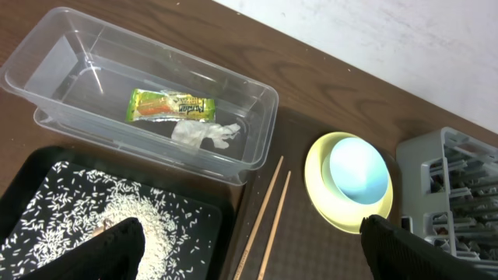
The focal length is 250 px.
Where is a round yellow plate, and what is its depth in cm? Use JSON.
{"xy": [343, 212], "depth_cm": 44.9}
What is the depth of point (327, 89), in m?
0.550
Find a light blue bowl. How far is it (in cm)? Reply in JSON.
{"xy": [359, 168], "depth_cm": 47.7}
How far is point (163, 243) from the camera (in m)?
0.350
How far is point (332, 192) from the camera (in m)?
0.439
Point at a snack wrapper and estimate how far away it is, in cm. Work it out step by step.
Pixel: (168, 105)
Edge pixels: (129, 104), (214, 105)
Apparent size = sqrt((214 - 129)^2 + (105 - 104)^2) = 85 px
Physical size: about 13.1 cm
Distance = focal length * physical size / apparent size = 250 * 13.1 / 85 = 38.5 cm
